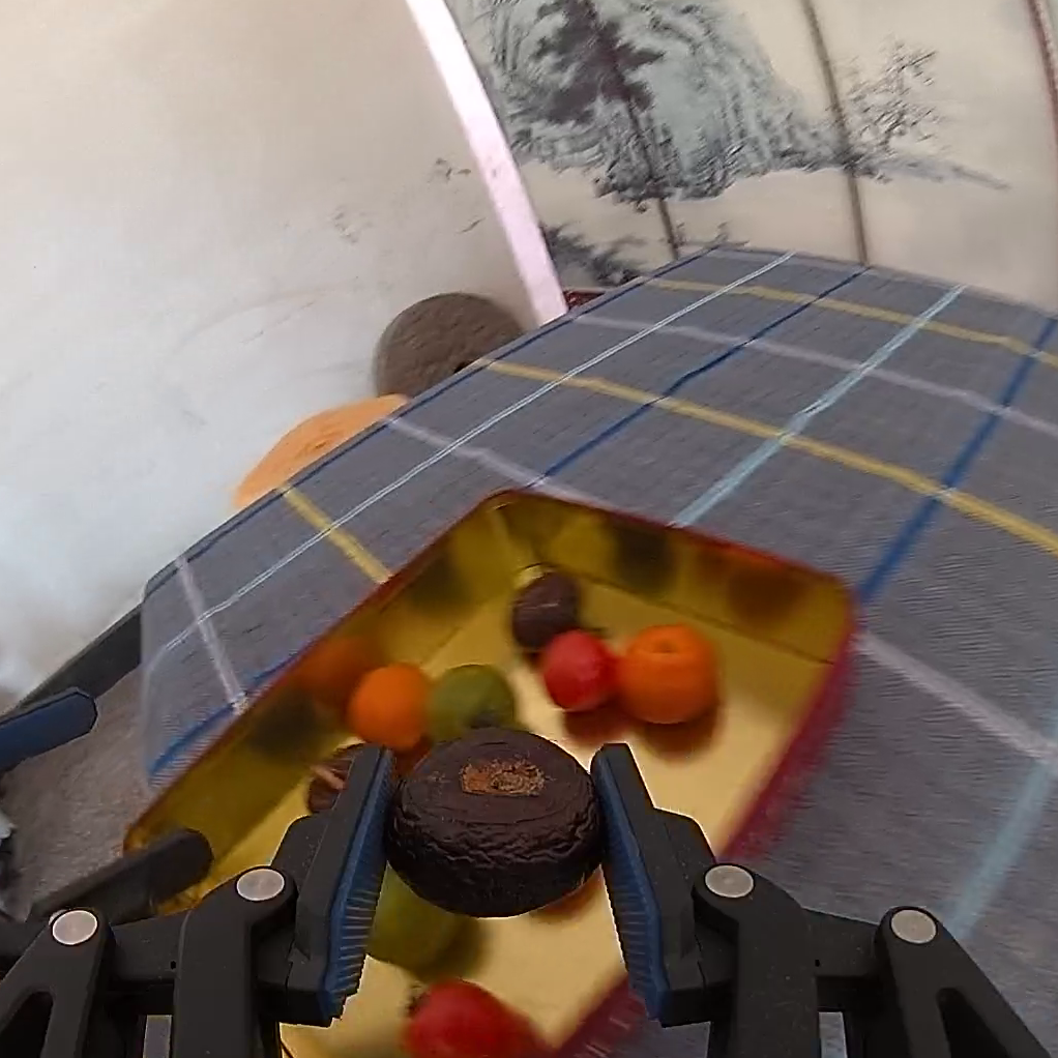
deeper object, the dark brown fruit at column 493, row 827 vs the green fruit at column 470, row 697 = green fruit
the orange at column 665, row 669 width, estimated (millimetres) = 36
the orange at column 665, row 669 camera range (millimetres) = 216
